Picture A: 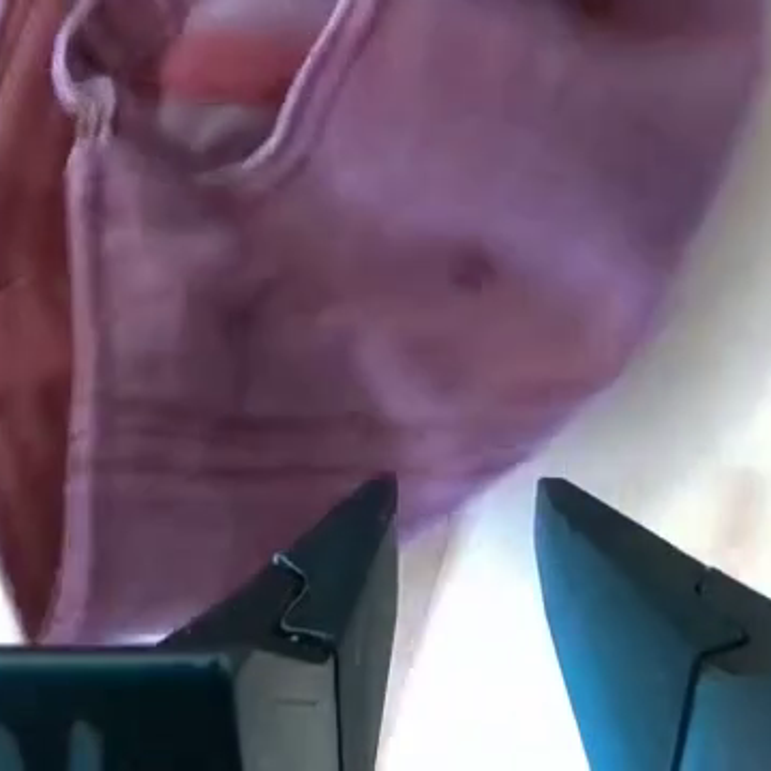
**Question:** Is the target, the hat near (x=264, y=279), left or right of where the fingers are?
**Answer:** Left

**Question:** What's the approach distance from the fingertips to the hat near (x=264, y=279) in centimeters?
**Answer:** Roughly 6.2 centimetres

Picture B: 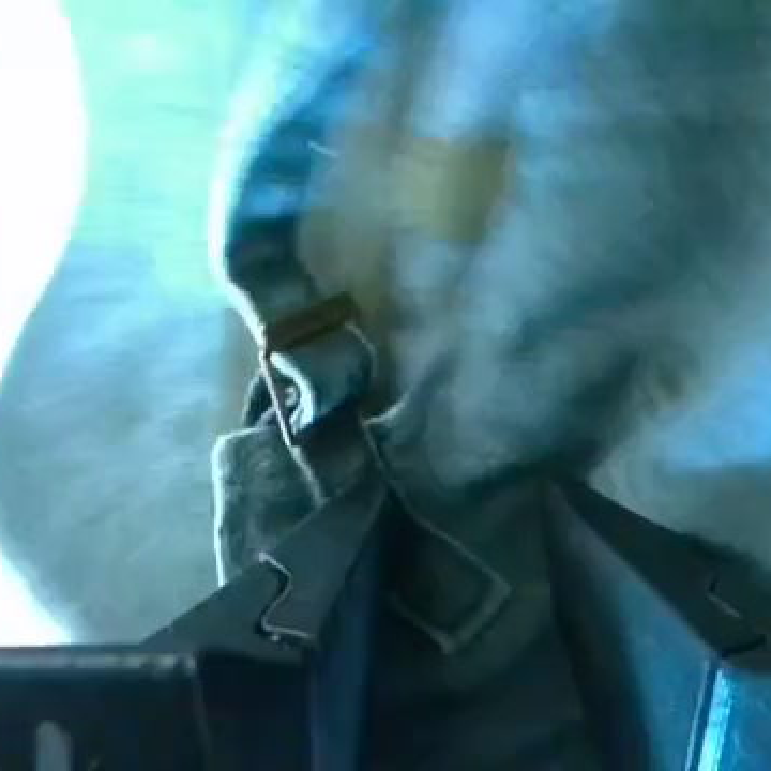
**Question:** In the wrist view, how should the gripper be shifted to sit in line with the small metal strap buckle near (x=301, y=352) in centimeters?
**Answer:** Left: 2.9 centimetres, up: 2.3 centimetres

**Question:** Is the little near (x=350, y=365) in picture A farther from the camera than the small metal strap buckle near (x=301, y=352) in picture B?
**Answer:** Yes

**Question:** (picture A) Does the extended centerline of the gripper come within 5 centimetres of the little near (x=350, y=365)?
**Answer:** Yes

